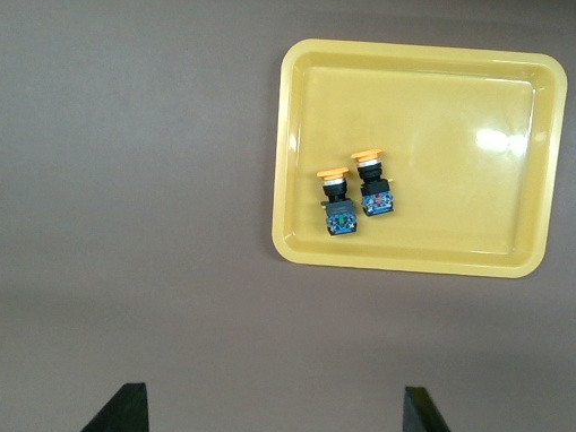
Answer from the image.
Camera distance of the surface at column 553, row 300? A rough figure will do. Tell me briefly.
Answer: It's roughly 542 millimeters from the lens.
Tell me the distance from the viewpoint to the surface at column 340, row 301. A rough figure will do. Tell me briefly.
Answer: Somewhere near 565 millimeters.
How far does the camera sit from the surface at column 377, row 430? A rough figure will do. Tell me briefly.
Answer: The camera is 574 millimeters from the surface at column 377, row 430.
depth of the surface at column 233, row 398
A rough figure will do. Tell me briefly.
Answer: The surface at column 233, row 398 sits about 588 millimeters away.
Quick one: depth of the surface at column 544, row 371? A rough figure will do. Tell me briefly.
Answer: Estimated at 550 millimeters.
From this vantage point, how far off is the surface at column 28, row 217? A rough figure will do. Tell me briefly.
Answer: That's 590 millimeters.
